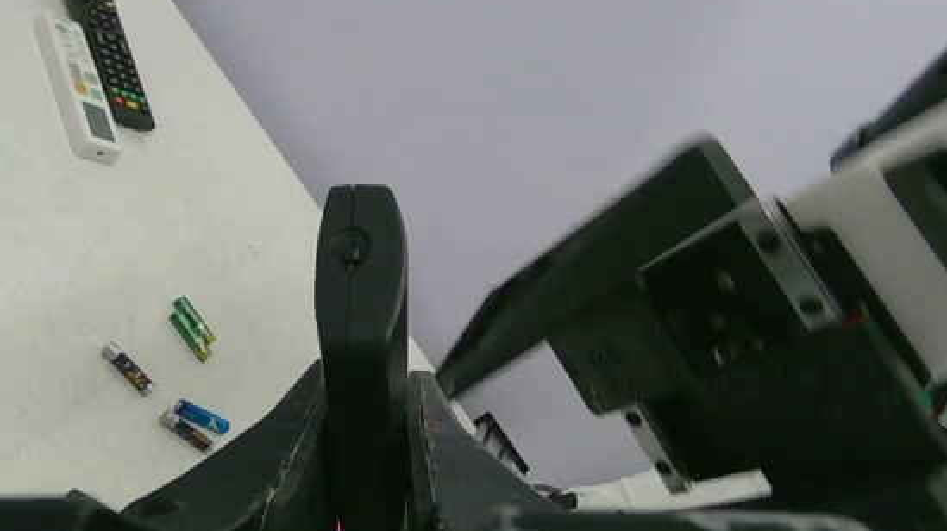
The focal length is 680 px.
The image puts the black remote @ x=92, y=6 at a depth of 24.8 in.
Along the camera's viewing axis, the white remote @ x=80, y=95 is 21.8 in out.
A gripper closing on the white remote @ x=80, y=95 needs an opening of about 1.5 in.
